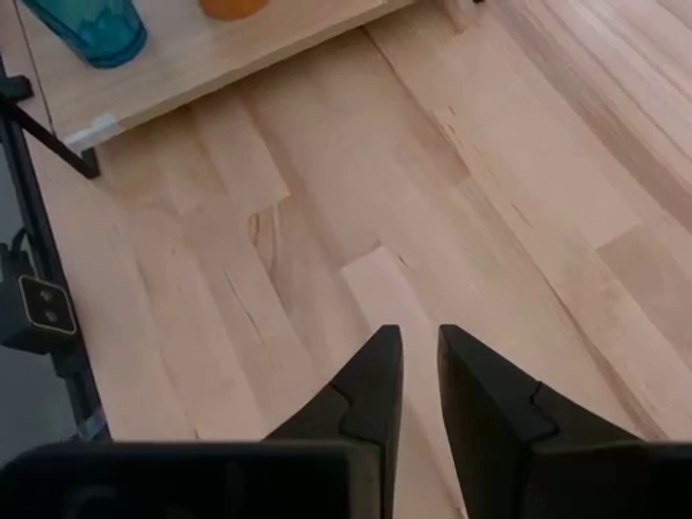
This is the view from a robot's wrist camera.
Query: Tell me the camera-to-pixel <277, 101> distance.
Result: about 436 mm
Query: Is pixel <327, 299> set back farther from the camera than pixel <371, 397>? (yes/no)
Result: yes
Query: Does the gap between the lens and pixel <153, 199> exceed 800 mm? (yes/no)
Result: no
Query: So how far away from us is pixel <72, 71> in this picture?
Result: about 421 mm
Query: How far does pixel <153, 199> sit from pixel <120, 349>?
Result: about 129 mm
